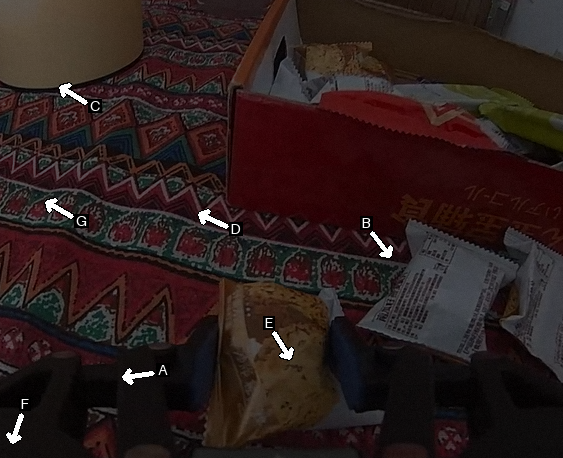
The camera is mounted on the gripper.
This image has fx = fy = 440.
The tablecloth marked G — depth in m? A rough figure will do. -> ~0.22 m
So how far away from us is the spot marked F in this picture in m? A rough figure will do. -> ~0.05 m
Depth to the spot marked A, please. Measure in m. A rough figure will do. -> ~0.08 m
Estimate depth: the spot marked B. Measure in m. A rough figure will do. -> ~0.23 m
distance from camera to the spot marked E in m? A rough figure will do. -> ~0.12 m
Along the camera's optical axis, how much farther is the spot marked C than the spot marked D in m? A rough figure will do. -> ~0.08 m
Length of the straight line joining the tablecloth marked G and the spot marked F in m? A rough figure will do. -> ~0.19 m
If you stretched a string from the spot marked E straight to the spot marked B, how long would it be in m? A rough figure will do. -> ~0.12 m
